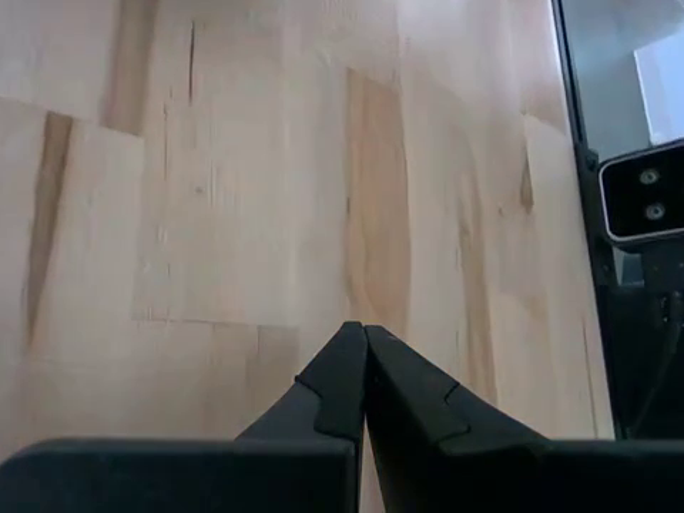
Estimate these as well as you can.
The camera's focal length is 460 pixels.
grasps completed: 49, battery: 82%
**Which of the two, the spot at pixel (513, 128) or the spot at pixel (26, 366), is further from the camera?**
The spot at pixel (513, 128) is more distant.

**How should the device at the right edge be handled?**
Gently, without touching its lenses

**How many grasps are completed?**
49 grasps

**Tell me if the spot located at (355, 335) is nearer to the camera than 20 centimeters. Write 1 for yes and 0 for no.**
1

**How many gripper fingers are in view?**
Two

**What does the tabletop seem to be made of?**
Wood

